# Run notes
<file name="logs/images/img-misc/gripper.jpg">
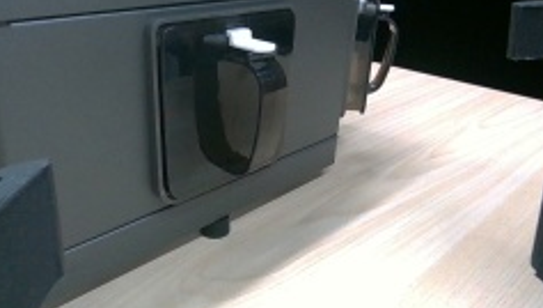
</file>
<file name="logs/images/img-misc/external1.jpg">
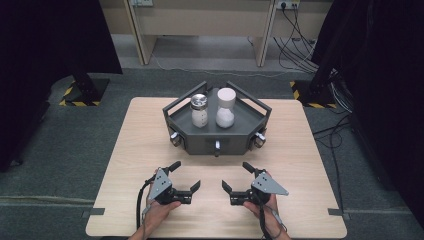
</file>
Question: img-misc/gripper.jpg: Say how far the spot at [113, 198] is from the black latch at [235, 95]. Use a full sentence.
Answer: In the real scene, the spot at [113, 198] and the black latch at [235, 95] are separated by 0.070 m, point to point.

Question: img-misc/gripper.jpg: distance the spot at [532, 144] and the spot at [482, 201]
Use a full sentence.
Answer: The spot at [532, 144] and the spot at [482, 201] are 0.141 m apart.

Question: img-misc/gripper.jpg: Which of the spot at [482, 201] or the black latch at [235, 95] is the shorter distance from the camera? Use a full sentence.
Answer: Depth-wise, of the spot at [482, 201] and the black latch at [235, 95], the nearer is the black latch at [235, 95].

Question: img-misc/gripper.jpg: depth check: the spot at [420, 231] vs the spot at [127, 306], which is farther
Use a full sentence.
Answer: Between the spot at [420, 231] and the spot at [127, 306], the more distant from the lens is the spot at [420, 231].

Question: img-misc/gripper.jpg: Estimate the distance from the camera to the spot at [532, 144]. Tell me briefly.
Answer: The spot at [532, 144] sits 0.426 m from the camera.

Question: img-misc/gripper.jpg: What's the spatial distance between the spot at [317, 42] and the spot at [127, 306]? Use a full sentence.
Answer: A string stretched from the spot at [317, 42] to the spot at [127, 306] would measure 0.167 m.

